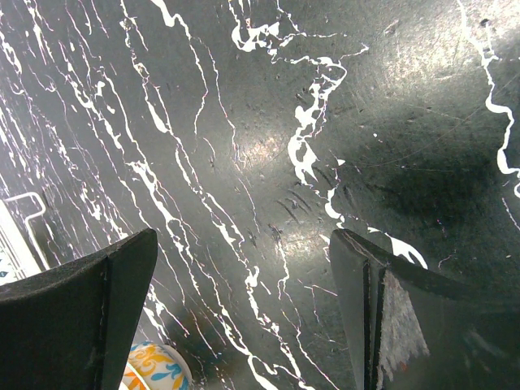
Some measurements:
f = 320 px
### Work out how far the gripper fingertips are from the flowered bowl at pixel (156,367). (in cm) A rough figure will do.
24 cm from the fingertips.

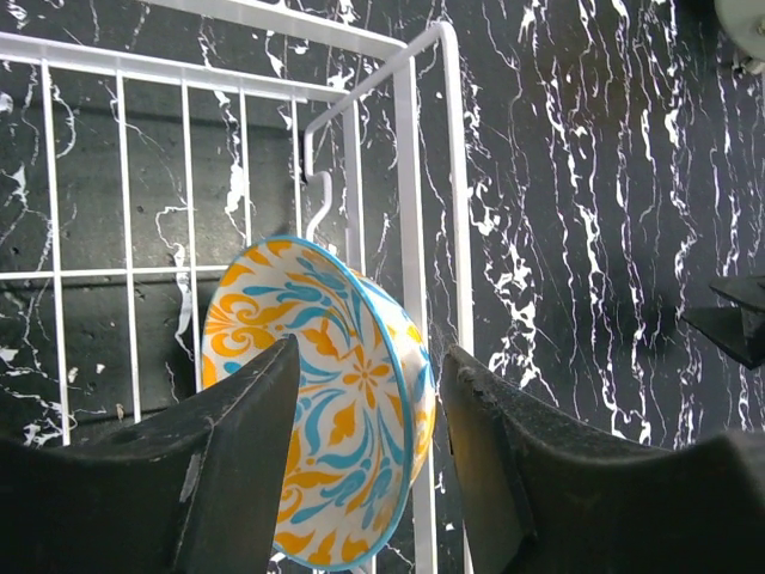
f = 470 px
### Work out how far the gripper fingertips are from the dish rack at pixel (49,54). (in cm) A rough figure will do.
17 cm from the fingertips.

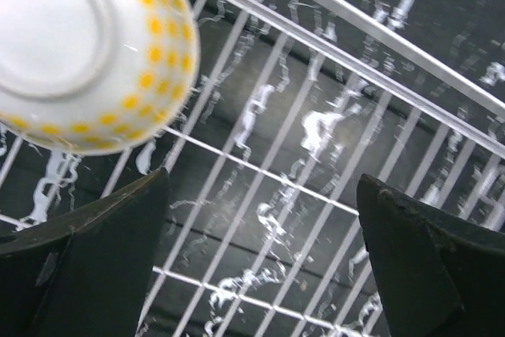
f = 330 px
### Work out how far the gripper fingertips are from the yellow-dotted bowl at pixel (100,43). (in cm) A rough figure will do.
9 cm from the fingertips.

